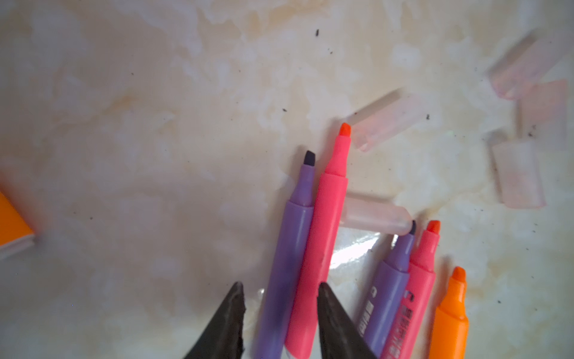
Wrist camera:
To bring the pink pen seen at x=401, y=339 to the horizontal middle of the image, push it to the left.
In this picture, the orange pen seen at x=451, y=320 is positioned, with respect to the purple pen seen at x=294, y=233, to the right.
Vertical direction in the photo, the pink pen seen at x=401, y=339 to the purple pen seen at x=294, y=233: up.
The way the orange pen seen at x=451, y=320 must go, vertically in the frame, to land at the small translucent plastic cap seen at x=365, y=214 is up.
